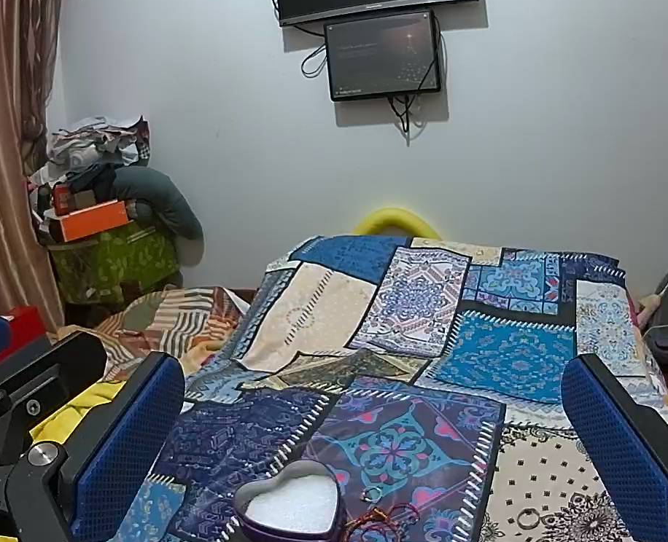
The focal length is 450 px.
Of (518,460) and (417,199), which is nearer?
(518,460)

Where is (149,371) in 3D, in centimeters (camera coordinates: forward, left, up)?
(10.2, 4.5, -2.5)

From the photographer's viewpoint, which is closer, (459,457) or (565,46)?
(459,457)

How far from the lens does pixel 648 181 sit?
1314 millimetres

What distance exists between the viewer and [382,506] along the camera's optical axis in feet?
1.290

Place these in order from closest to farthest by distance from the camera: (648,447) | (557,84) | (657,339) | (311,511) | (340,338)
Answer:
(648,447) < (311,511) < (340,338) < (657,339) < (557,84)

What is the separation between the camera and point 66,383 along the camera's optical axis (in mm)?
127

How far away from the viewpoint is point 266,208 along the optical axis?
6.045 ft

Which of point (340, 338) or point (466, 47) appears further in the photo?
point (466, 47)

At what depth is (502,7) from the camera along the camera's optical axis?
1.277 m

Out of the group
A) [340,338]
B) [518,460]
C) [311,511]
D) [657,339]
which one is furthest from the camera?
[657,339]

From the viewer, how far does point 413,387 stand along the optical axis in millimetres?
560

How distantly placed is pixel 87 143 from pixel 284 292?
136.0 cm

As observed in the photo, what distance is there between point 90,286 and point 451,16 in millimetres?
1753

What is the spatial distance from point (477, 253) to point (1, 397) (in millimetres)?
957

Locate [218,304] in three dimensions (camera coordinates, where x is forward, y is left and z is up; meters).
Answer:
(1.261, 0.331, -0.099)

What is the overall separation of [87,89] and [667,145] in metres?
2.616

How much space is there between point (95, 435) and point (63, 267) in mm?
1992

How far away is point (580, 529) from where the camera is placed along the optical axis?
0.303 m

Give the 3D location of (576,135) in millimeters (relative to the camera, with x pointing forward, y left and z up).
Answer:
(1355, -842, 462)

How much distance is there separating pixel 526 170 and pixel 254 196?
1080mm

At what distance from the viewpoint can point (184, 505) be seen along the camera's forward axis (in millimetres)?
404

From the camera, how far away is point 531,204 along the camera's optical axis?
1.499 meters
